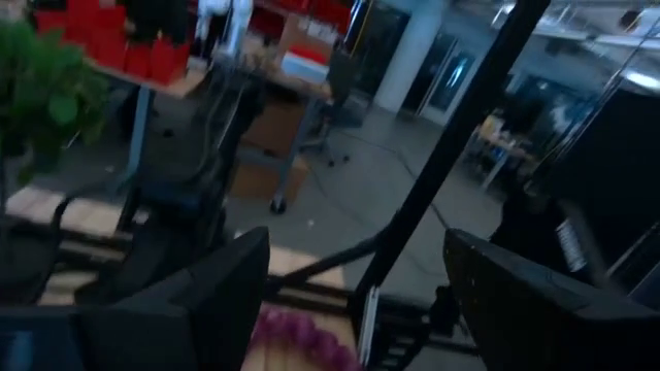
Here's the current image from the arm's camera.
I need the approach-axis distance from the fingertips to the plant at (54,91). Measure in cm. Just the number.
28.5

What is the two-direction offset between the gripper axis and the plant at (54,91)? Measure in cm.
left: 32.1, then up: 3.2

